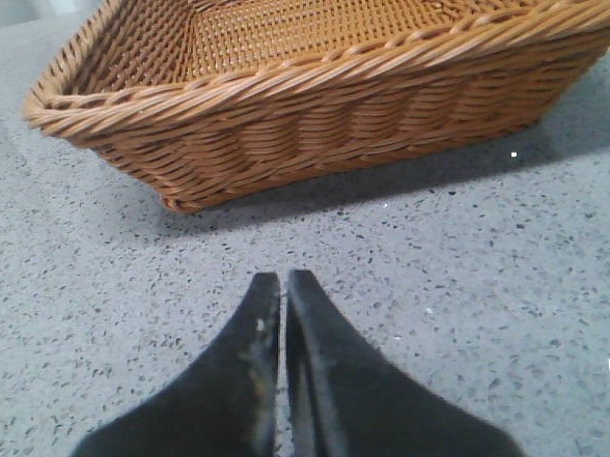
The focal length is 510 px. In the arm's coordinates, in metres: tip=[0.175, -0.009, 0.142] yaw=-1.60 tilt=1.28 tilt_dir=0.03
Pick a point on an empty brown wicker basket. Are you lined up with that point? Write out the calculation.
Empty brown wicker basket: at (288, 115)
Going straight down, the gripper lands at: (299, 423)
Error right in the image ~ 0.005 m (measured in the arm's xy plane; from this camera angle, the point appears left of the landing spot)
Error up in the image ~ 0.090 m
Image right, in the arm's axes = (cos(yaw), sin(yaw)) = (cos(-1.60), sin(-1.60)) = (-0.029, -1.000)
Image up, in the arm's axes = (-sin(yaw), cos(yaw)) = (1.000, -0.029)
Move = error right * image right + error up * image up = 0.005 * (-0.029, -1.000) + 0.090 * (1.000, -0.029) = (0.090, -0.008) m
New position = tip + move = (0.175, -0.009) + (0.090, -0.008) = (0.265, -0.017) m
Length of the move = sqrt(0.090**2 + (-0.008)**2) = 0.090 m
Lined up (within 0.02 m)? 0.090 >= 0.02, so no
